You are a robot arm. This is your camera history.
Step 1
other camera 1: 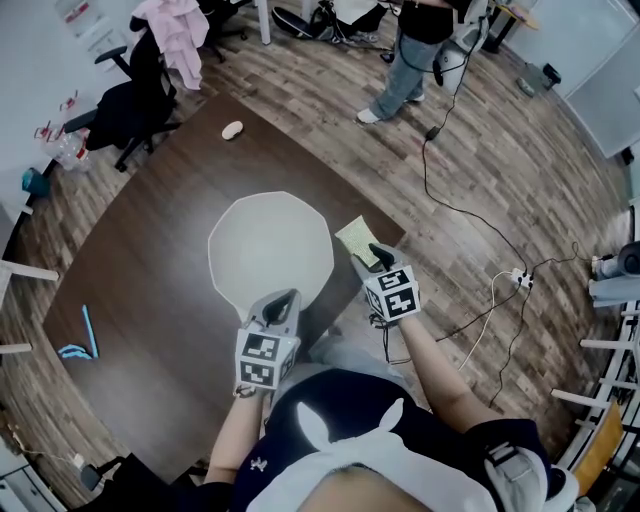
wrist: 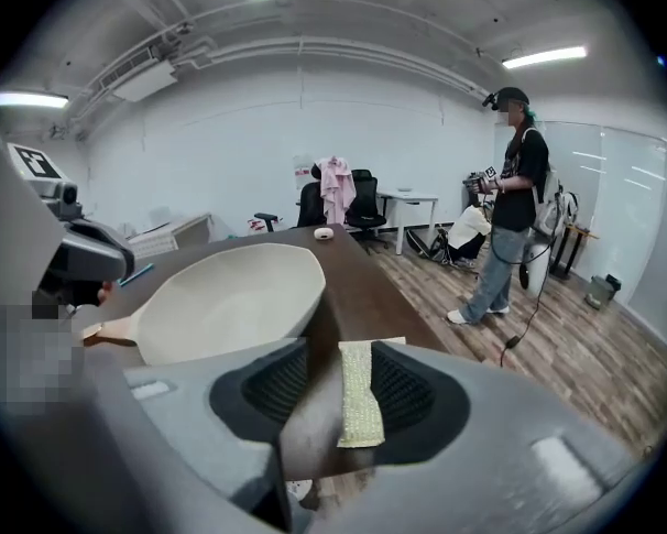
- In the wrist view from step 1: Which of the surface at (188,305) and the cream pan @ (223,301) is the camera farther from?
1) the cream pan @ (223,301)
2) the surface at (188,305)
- 1
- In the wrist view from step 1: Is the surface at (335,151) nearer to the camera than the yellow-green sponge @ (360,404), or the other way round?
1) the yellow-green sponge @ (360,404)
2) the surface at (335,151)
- 1
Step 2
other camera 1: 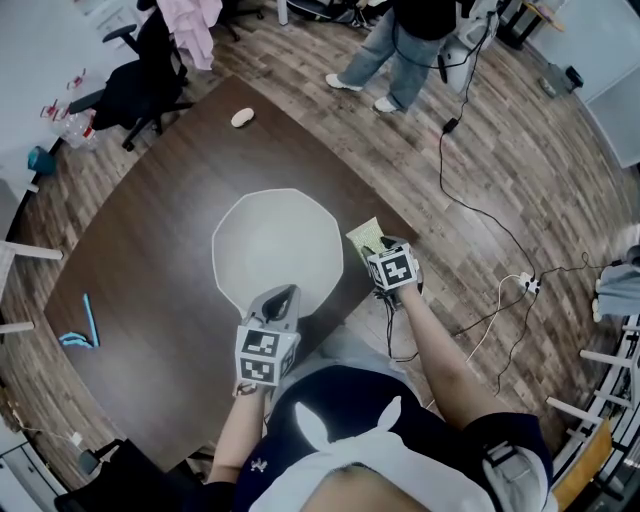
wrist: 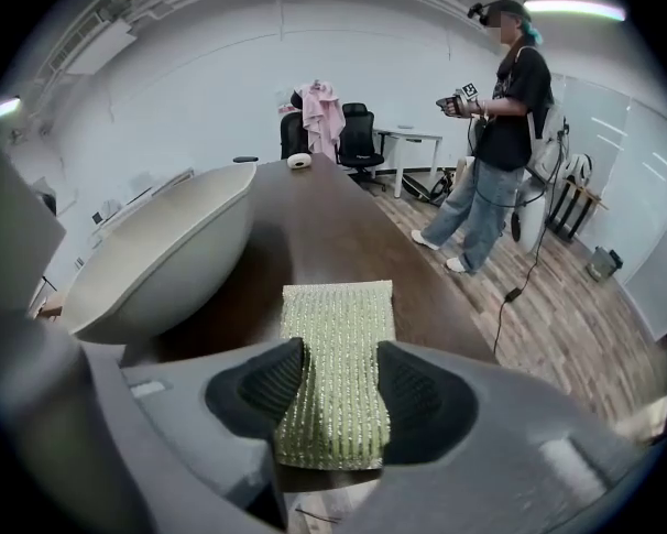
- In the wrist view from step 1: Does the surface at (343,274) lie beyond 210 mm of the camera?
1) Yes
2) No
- 1
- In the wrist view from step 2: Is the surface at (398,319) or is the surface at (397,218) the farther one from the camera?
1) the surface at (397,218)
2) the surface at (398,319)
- 1
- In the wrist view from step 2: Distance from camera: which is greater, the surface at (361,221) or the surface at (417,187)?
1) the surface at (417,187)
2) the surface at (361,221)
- 1
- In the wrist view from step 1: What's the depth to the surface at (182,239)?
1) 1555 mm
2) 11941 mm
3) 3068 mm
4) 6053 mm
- 1
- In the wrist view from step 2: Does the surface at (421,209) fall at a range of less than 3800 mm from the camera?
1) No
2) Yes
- 2
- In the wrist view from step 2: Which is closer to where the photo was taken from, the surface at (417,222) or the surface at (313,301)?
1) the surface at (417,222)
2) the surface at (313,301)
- 2
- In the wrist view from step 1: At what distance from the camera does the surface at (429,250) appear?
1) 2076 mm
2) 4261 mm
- 1
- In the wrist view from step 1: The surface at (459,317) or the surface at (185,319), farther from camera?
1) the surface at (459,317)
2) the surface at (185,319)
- 1
